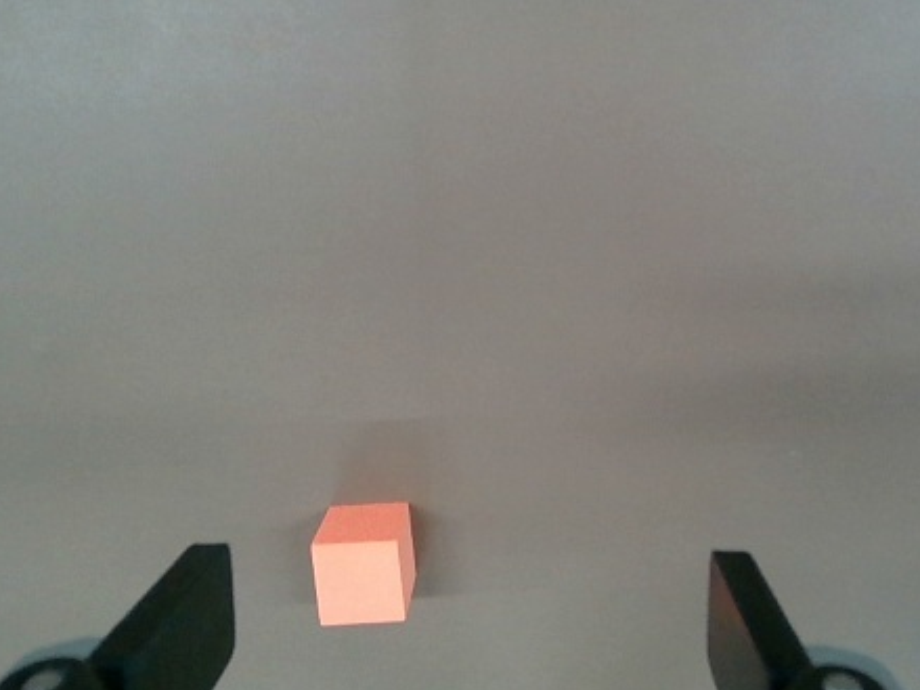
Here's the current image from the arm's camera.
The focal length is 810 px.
For alignment with the orange block, what lateral step should the arm take? No need to be exact. -> 101 mm left
Would moving the gripper 200 mm in its pointing direction leave it still before the orange block? -> Yes
